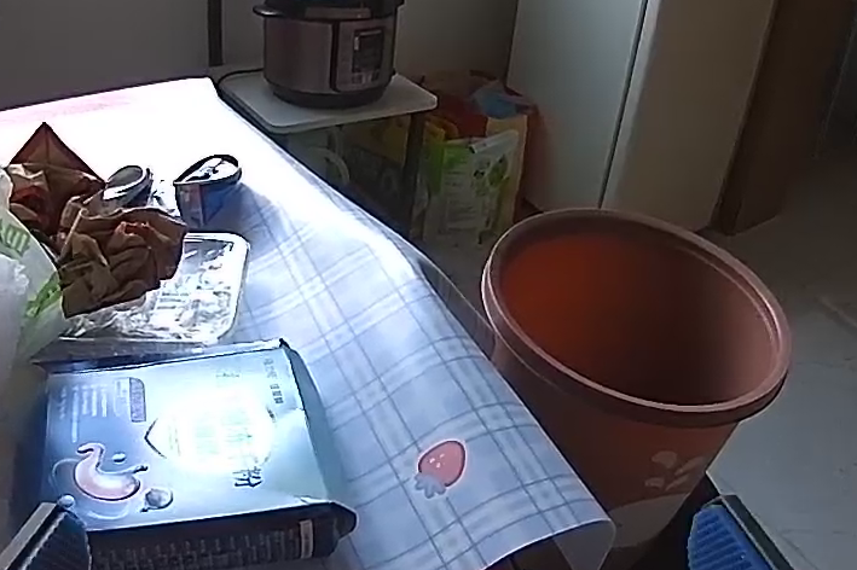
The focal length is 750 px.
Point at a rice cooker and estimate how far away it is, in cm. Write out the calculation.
Position in the image: (331, 34)
Endpoints: (262, 32), (397, 32)
Size in pixels = 397 − 262 = 135 px
Physical size ≈ 26.5 cm
Distance from the camera = focal length × physical size ÷ size in pixels = 750 × 26.5 ÷ 135 = 147.2 cm
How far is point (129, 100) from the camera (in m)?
0.735
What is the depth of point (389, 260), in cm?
46.2
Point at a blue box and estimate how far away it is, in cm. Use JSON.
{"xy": [184, 445], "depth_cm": 33.6}
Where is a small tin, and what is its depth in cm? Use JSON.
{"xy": [208, 185], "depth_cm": 52.6}
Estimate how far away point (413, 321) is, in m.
0.421
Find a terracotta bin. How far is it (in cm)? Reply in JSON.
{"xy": [637, 360], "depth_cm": 71.2}
